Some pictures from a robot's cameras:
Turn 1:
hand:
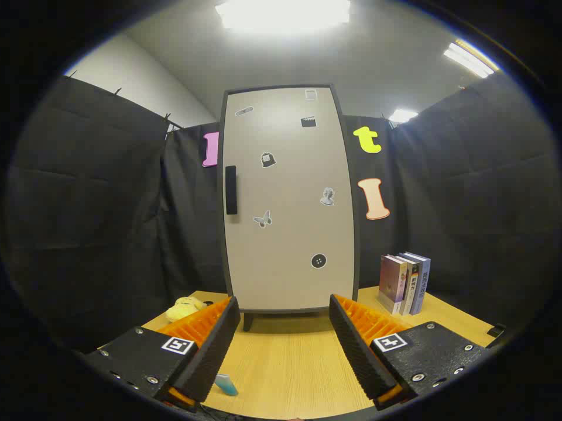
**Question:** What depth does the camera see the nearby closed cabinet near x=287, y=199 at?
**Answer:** 48.3 centimeters

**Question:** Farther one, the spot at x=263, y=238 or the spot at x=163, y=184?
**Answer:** the spot at x=163, y=184

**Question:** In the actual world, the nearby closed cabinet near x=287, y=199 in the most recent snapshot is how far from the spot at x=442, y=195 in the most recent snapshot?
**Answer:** 91.0 centimeters

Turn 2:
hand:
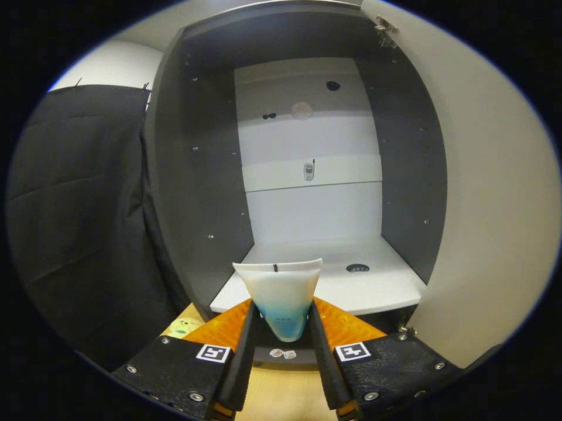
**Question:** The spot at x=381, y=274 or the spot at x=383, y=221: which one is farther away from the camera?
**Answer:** the spot at x=383, y=221

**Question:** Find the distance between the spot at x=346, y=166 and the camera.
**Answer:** 13.4 centimeters

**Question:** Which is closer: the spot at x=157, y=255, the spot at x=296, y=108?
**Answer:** the spot at x=296, y=108

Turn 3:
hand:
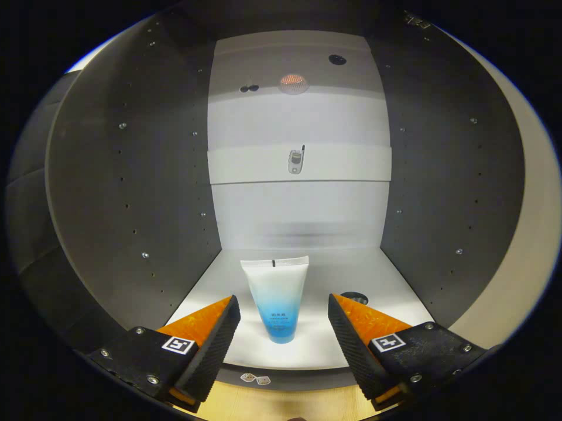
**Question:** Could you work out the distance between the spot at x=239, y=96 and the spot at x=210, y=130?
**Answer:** 3.0 centimeters

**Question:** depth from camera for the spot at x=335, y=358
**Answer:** 4.4 centimeters

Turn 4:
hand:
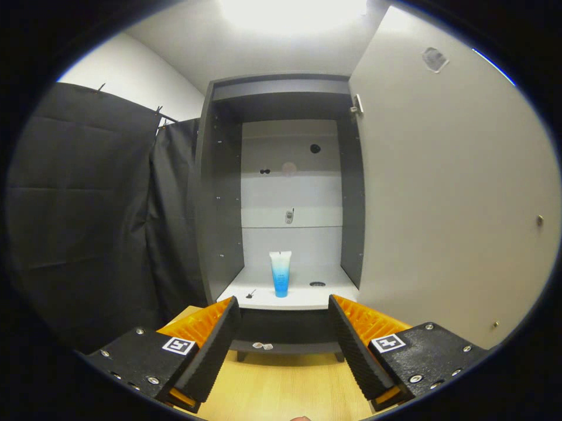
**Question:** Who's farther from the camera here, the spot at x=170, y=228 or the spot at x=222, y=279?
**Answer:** the spot at x=170, y=228

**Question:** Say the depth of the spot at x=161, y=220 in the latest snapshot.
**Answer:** 94.4 centimeters

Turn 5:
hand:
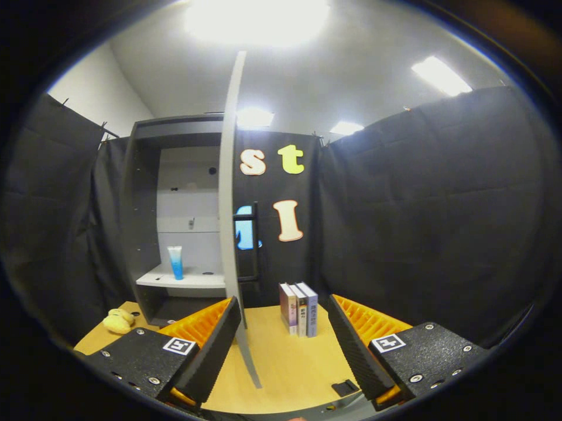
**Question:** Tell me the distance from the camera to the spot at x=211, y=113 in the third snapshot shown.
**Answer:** 9.9 centimeters

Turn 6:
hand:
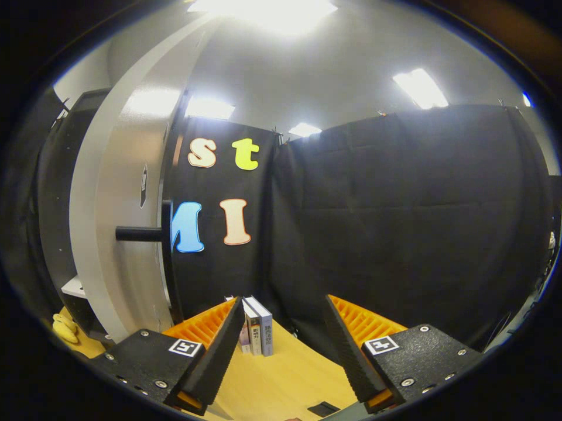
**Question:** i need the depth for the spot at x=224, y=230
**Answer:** 117.6 centimeters

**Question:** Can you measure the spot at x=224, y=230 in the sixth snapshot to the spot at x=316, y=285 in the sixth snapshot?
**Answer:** 68.3 centimeters

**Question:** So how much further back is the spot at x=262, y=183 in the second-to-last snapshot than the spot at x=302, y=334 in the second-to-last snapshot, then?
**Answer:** 77.5 centimeters

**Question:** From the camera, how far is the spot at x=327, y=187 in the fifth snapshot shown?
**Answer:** 142.7 centimeters

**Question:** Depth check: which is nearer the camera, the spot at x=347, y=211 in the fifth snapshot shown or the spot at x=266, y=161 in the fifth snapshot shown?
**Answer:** the spot at x=347, y=211 in the fifth snapshot shown

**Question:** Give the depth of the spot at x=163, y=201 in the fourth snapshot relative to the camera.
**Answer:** 94.1 centimeters

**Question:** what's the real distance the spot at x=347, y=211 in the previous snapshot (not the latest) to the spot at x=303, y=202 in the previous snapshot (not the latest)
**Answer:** 36.1 centimeters

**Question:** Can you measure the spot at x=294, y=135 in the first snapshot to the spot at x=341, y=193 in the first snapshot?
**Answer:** 22.2 centimeters

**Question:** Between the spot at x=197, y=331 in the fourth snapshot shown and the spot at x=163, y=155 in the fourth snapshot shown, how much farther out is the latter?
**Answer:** 89.5 centimeters

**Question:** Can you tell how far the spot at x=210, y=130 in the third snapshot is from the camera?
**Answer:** 10.2 centimeters

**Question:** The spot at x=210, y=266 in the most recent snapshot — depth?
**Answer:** 108.0 centimeters

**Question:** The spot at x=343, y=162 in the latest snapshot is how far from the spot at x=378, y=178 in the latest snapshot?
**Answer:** 24.7 centimeters

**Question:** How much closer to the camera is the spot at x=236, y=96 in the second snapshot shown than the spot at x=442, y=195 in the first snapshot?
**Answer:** 63.4 centimeters

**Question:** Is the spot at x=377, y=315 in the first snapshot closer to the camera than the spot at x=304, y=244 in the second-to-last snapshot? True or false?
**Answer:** true

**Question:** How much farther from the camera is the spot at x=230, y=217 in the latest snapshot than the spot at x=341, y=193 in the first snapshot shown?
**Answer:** 74.1 centimeters

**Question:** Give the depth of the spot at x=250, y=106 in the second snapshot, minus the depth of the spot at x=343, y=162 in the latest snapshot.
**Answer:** -91.0 centimeters

